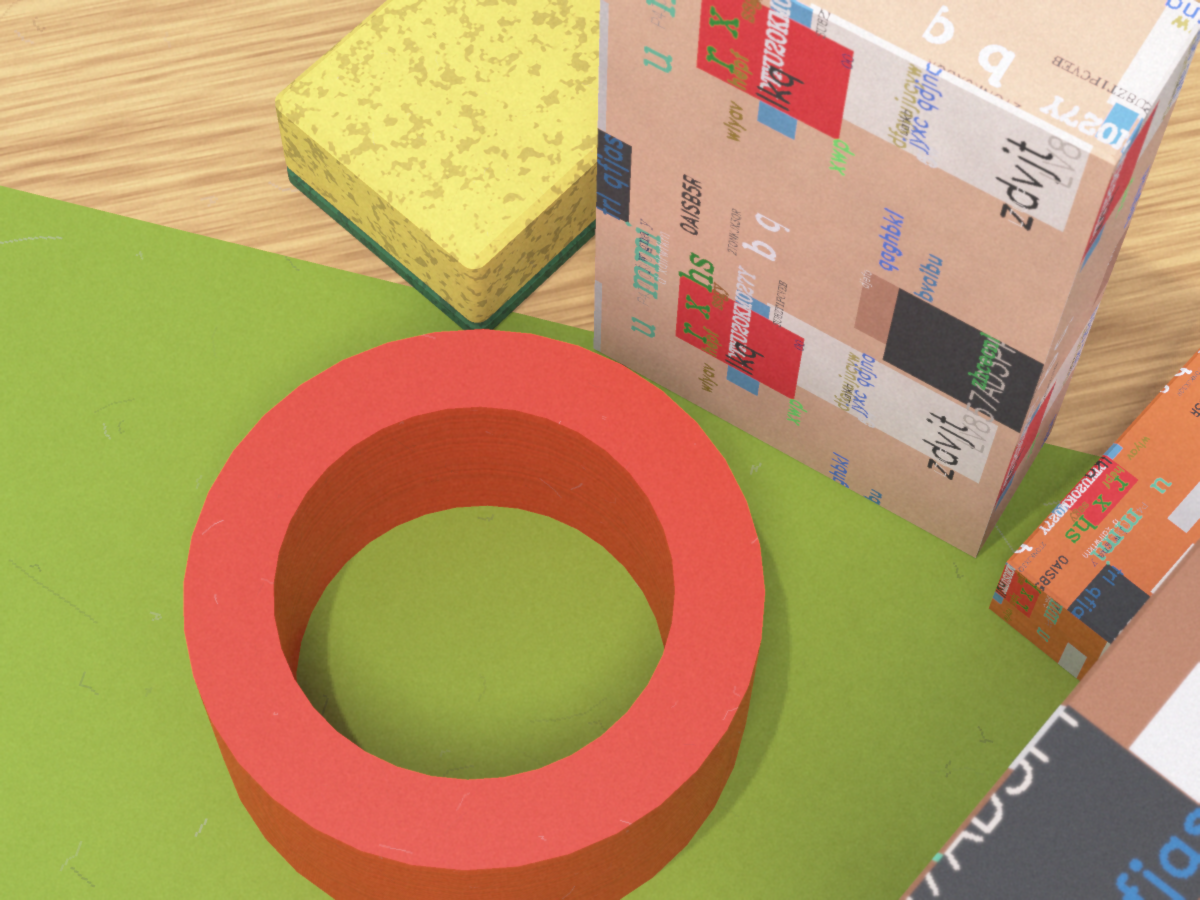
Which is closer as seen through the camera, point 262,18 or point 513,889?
point 513,889

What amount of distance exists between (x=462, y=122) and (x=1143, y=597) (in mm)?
172

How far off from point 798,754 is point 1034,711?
5.0 cm

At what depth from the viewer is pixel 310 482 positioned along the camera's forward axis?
0.520 meters

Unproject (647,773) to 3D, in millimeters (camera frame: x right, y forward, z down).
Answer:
(9, 496, 59)

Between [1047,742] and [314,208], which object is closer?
[1047,742]

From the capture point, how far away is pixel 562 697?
0.553 meters

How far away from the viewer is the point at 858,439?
1.807 ft

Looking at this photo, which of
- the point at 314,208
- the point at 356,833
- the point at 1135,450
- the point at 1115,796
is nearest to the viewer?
the point at 1115,796

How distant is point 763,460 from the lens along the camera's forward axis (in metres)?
0.576

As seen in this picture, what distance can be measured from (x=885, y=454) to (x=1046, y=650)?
0.174ft

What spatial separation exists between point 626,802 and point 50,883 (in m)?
0.123

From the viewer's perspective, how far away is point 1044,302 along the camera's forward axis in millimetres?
467

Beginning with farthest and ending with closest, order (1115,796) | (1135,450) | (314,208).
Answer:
(314,208) → (1135,450) → (1115,796)

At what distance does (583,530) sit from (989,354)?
111mm

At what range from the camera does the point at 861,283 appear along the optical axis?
497 millimetres

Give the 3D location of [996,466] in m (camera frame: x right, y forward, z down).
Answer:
(0.077, 0.527, 0.003)

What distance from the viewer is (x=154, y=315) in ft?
1.933

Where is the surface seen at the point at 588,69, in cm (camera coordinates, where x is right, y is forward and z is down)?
(-0.2, 57.7, -8.1)

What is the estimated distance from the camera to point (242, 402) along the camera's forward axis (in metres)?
0.581

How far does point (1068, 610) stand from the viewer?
534mm

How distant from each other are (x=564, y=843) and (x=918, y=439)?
0.111 m

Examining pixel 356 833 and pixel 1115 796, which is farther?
pixel 356 833
